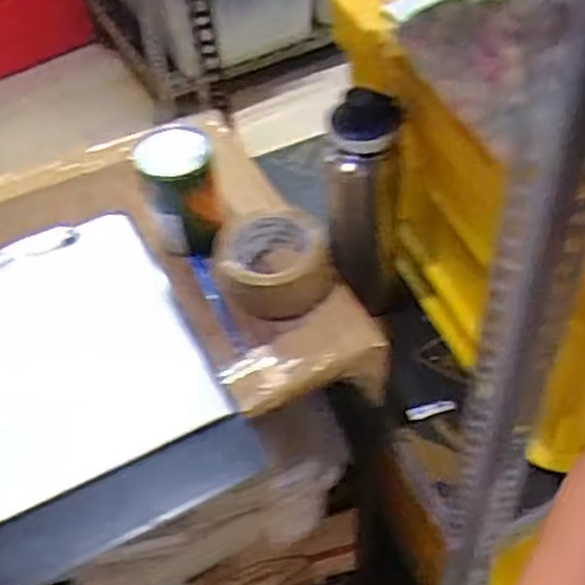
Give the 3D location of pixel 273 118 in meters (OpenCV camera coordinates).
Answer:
(-0.064, -0.600, 2.656)

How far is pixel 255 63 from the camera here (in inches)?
100.83

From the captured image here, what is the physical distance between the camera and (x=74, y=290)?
847 mm

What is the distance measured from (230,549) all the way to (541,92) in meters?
0.54

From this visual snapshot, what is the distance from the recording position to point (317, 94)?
2.74m

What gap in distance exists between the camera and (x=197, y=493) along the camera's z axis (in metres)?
0.61

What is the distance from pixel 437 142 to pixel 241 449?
13.78 inches

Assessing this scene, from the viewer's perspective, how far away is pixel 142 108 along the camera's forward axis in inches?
105.83

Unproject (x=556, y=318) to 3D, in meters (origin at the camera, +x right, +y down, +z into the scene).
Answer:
(0.157, 0.015, 0.447)

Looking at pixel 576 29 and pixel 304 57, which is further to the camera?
pixel 304 57

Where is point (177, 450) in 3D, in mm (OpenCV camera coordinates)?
(-95, 131, 640)

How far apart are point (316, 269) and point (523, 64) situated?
0.27 metres

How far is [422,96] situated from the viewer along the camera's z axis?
74.7cm

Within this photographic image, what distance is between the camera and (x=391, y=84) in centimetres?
74.1

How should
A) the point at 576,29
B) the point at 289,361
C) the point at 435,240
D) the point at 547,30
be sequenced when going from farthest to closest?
the point at 435,240 → the point at 289,361 → the point at 547,30 → the point at 576,29

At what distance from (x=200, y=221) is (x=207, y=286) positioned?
6.6cm

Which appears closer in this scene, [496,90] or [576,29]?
[576,29]

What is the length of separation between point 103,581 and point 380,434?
13.71 inches

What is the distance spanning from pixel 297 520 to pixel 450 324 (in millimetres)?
283

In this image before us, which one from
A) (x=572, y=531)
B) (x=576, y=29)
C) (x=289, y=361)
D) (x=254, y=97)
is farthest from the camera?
(x=254, y=97)

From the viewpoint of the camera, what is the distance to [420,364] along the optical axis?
0.85 meters

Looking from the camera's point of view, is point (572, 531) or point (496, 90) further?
point (496, 90)

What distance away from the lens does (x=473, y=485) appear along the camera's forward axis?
24.73 inches
